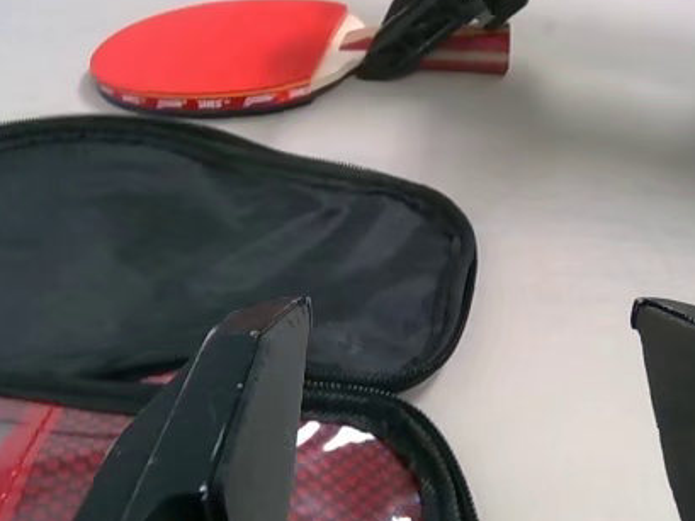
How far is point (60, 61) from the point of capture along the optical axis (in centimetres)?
44.7

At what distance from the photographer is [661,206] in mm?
275

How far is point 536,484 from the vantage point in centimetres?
18.3

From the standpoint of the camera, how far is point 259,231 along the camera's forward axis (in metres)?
0.281

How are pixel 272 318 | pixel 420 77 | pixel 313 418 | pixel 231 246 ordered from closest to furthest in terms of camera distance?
1. pixel 272 318
2. pixel 313 418
3. pixel 231 246
4. pixel 420 77

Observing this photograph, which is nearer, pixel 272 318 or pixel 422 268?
pixel 272 318

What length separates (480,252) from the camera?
0.859 feet

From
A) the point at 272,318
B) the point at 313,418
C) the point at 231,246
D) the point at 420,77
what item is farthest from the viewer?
the point at 420,77

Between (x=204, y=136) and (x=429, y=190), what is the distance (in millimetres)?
121

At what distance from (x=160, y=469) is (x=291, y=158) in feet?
0.855

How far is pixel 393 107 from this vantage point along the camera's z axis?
361 millimetres

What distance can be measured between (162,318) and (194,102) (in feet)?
0.528

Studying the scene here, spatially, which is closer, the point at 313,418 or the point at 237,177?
the point at 313,418

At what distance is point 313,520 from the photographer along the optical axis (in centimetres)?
17.5

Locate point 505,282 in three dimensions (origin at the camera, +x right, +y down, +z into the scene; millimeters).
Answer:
(60, 8, 248)

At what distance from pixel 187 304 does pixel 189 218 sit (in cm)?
5.5

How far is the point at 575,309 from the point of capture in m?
0.234

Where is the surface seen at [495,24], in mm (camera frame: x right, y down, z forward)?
(83, -133, 369)

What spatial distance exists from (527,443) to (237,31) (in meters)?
0.342

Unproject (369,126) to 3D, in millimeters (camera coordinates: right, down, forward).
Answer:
(12, -69, 346)

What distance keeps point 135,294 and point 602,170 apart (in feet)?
0.681

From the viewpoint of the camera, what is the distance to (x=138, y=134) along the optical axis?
0.340 meters

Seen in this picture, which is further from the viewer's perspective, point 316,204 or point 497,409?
point 316,204
